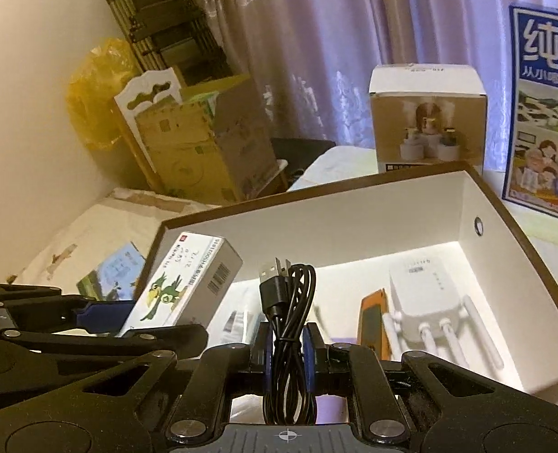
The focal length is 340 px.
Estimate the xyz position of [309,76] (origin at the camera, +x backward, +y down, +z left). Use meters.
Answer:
(-1.490, -0.711, -0.137)

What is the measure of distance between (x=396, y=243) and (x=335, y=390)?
0.316 m

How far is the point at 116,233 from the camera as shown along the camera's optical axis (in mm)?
1187

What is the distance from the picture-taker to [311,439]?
0.052 metres

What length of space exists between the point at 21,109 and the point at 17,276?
73.8cm

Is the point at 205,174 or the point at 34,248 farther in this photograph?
the point at 34,248

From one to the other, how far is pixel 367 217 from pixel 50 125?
56.97 inches

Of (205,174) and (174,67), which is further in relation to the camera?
(174,67)

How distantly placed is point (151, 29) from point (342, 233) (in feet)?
5.119

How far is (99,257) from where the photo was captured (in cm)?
110.1

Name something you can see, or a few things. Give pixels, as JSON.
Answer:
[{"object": "cable", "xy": [288, 299]}]

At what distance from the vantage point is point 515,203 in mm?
401

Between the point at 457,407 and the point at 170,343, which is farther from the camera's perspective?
the point at 170,343

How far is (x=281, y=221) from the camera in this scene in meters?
0.362

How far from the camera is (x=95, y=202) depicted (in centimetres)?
146.9

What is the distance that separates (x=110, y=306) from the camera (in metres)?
0.182

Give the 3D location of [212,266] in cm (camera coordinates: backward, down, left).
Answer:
(-19.6, 2.3, 3.9)

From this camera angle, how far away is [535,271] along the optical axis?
20.2 cm
